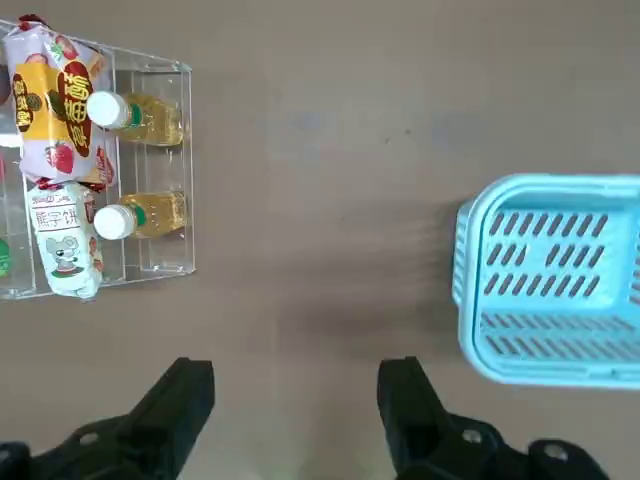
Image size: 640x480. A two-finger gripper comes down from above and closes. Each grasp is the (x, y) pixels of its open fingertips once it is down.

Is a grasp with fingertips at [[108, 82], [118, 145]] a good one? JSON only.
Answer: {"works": true}

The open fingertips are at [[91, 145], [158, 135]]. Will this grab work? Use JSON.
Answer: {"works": false, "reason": "slips"}

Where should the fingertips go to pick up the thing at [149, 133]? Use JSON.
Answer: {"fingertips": [[112, 136], [130, 91]]}

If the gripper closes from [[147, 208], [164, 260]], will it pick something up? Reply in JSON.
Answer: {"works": false, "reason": "slips"}

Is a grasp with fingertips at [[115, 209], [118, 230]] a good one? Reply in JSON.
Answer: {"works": false, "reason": "too_narrow"}

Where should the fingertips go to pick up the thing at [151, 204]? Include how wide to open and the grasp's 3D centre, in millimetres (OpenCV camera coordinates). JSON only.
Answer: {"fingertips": [[120, 250], [133, 189]], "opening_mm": 81, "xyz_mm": [-244, -30, 479]}

